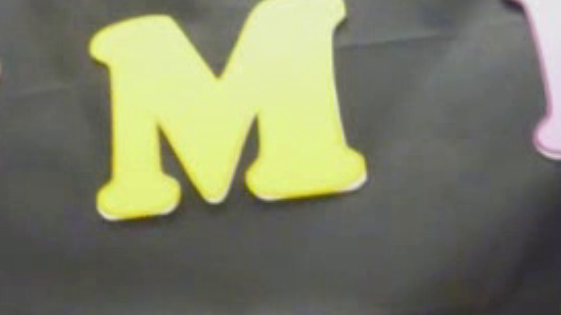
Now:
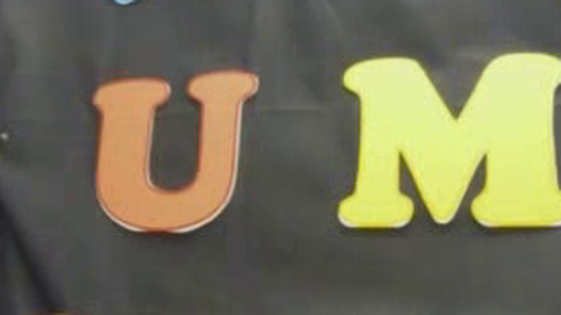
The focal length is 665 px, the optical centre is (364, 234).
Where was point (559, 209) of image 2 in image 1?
[350, 170]
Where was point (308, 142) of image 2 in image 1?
[57, 126]
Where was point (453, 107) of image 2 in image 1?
[215, 64]
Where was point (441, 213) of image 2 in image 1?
[212, 191]
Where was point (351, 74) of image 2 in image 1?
[98, 42]
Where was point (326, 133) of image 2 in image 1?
[75, 114]
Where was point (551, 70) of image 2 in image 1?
[328, 8]
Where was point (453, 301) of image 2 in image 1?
[243, 293]
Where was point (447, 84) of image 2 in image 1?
[206, 39]
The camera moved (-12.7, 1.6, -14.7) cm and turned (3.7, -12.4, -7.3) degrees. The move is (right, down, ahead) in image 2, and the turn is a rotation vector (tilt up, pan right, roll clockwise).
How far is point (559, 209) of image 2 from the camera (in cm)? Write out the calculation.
Same point in image 1: (350, 170)
Lens distortion: too large to triangulate
Estimated depth ≈ 96.3 cm
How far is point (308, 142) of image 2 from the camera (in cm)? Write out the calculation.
Same point in image 1: (57, 126)
Lens distortion: too large to triangulate
Estimated depth ≈ 106.5 cm
